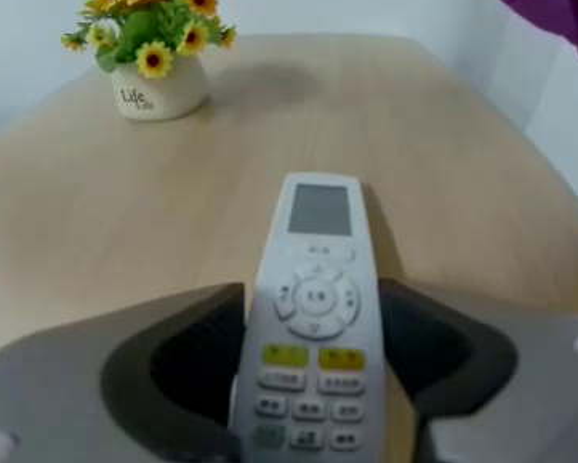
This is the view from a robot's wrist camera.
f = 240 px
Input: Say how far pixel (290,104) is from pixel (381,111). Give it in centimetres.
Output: Approximately 10.6 cm.
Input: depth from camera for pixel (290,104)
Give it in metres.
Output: It's about 0.254 m away.
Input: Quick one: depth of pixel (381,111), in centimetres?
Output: Roughly 23.3 cm.
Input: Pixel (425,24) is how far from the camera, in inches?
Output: Around 18.2 in.
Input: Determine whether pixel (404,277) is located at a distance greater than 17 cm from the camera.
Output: no
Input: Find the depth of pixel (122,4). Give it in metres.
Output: 0.137 m, roughly.
